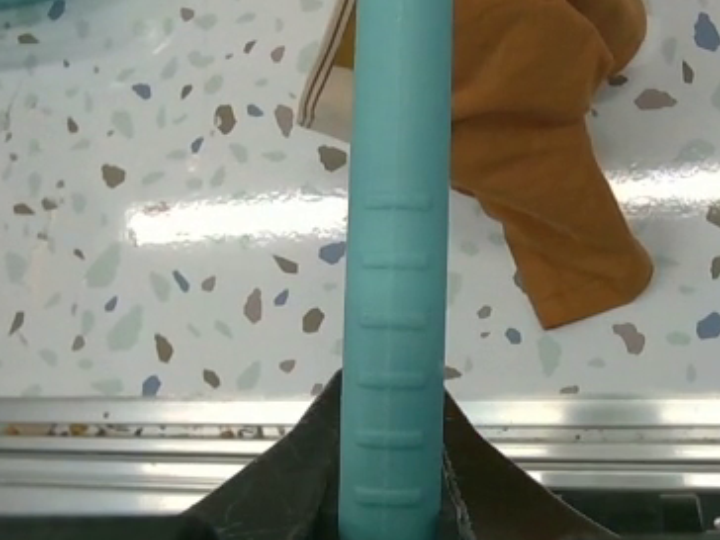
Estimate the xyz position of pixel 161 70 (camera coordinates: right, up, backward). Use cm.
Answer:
(-12.9, 12.9, -51.5)

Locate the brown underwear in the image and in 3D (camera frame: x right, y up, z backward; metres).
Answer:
[529,143], at (0.071, 0.053, -0.323)

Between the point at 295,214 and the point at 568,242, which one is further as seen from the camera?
the point at 295,214

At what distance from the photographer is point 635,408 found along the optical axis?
40.3 cm

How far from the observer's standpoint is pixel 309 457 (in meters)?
0.098

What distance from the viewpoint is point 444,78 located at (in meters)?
0.083

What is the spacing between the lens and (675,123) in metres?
0.410

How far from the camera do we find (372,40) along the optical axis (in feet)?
0.274

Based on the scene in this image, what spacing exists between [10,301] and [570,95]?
39.8 centimetres

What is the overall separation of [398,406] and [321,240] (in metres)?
0.390

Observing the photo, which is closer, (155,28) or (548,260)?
(548,260)

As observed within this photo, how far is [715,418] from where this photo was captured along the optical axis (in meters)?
0.390

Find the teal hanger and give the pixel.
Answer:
(400, 103)

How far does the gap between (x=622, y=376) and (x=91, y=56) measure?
1.303 ft

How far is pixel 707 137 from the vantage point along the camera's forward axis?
0.405m

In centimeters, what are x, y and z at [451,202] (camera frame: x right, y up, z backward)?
(5.3, 3.8, -44.5)

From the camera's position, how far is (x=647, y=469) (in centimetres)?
39.8

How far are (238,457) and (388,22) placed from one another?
419 millimetres

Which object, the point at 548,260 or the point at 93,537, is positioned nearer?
the point at 93,537
